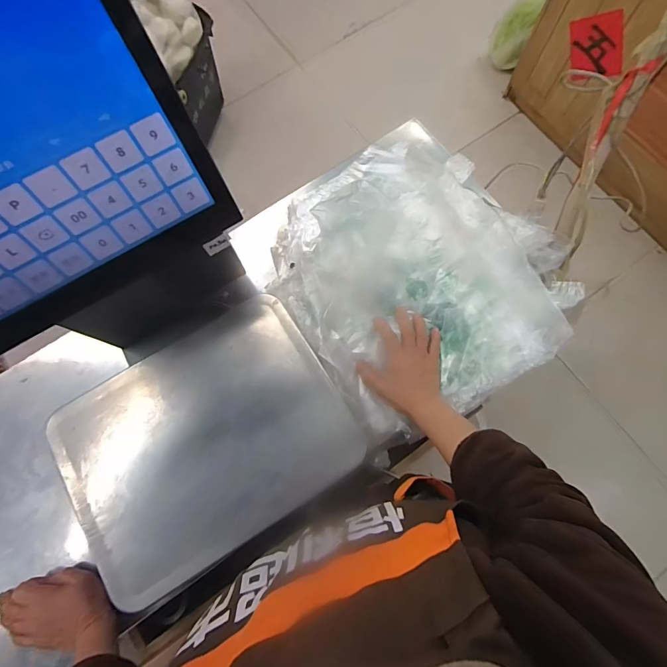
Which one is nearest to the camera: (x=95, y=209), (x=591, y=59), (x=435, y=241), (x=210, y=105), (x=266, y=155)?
(x=95, y=209)

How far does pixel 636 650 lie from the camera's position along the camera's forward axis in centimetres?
19.9

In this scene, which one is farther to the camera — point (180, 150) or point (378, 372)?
point (378, 372)

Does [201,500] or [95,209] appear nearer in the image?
[95,209]

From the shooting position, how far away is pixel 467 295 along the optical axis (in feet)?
2.11

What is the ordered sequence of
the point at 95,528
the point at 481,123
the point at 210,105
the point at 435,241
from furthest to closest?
the point at 481,123 → the point at 210,105 → the point at 435,241 → the point at 95,528

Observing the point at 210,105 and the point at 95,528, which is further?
the point at 210,105

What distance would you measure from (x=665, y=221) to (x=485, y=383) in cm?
155.5

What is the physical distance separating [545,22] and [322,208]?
1554 millimetres

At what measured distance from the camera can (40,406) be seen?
655 mm

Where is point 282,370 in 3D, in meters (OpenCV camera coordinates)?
(-0.077, 0.055, 0.582)

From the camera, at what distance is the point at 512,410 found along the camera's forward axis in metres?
1.75

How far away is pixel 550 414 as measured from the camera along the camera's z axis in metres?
1.68

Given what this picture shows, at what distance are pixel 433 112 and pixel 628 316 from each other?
1.37m

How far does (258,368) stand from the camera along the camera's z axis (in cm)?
59.0

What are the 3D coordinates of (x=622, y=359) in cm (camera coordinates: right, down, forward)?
(125.4, 11.1, 169.5)

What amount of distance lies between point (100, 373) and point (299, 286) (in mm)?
386

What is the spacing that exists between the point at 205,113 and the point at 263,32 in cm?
81.0

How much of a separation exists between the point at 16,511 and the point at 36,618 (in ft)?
0.53

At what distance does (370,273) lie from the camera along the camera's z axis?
0.65 m

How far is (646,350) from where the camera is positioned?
1621 millimetres

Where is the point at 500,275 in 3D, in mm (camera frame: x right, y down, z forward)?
(255, -88, 594)

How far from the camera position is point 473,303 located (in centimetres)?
63.5
